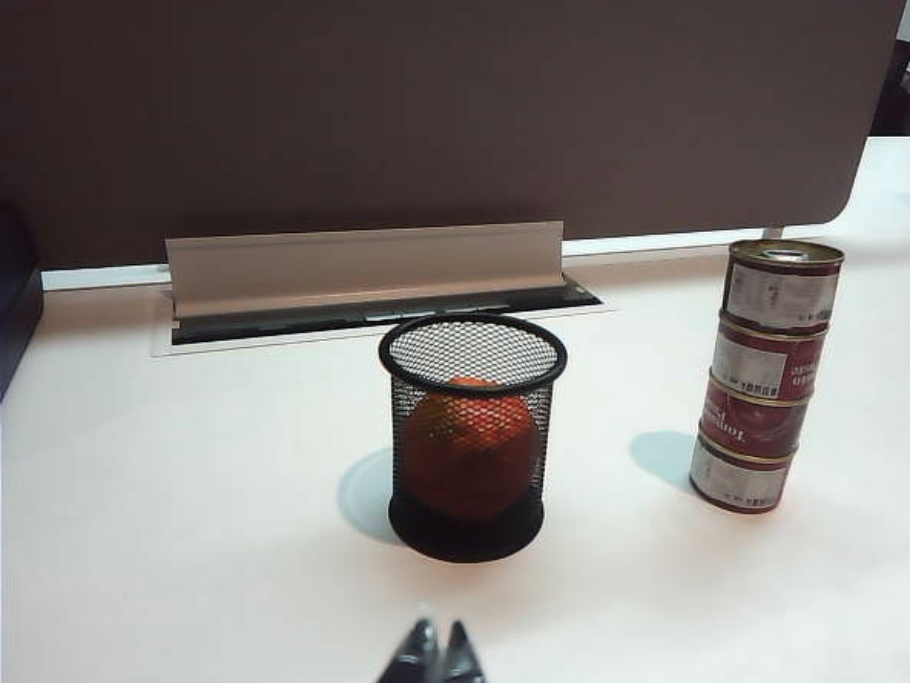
> Tell me whether the can @ 778,290 sits left of the fingers.
No.
> In gripper-forward terms, how far away is the can @ 778,290 from the tips (cm)?
About 24.5 cm.
